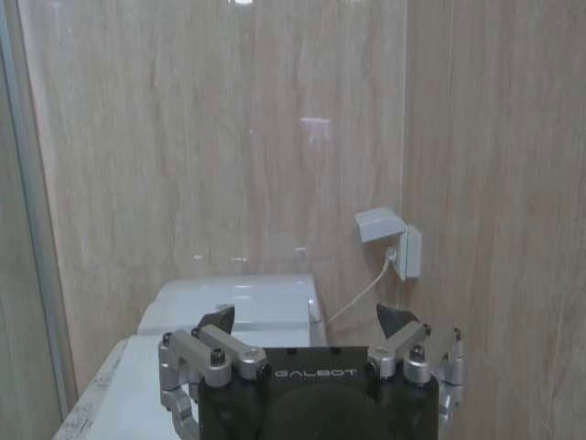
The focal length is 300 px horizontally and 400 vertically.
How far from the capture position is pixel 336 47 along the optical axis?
0.824 metres

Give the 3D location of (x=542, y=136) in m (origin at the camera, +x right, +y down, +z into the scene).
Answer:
(0.326, -0.088, 0.387)

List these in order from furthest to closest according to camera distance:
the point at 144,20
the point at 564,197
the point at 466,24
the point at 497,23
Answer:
the point at 144,20
the point at 466,24
the point at 497,23
the point at 564,197

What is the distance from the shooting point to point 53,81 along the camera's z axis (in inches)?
32.95

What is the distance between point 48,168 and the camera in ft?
2.860

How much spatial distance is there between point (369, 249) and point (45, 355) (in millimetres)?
1050

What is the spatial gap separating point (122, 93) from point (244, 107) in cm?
35.2

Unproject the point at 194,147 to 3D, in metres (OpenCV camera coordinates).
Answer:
(-0.294, -0.170, 0.860)

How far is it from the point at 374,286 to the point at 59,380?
41.11 inches

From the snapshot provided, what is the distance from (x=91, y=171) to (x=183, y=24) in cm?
42.5

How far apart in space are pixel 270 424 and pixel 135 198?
90.5 cm

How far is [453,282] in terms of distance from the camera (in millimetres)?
607

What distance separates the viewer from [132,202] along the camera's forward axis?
0.885m

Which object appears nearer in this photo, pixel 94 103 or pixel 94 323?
pixel 94 103

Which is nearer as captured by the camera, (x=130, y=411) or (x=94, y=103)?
(x=130, y=411)

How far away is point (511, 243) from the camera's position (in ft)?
1.454

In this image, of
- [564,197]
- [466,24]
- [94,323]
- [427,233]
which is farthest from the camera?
[94,323]

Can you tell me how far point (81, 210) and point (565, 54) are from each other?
1121 mm

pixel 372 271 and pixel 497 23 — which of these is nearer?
pixel 497 23

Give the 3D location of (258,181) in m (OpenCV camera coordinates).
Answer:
(-0.110, -0.097, 0.876)

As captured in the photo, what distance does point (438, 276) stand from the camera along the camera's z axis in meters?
0.672

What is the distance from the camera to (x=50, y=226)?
0.896 metres

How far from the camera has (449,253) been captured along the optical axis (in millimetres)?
621
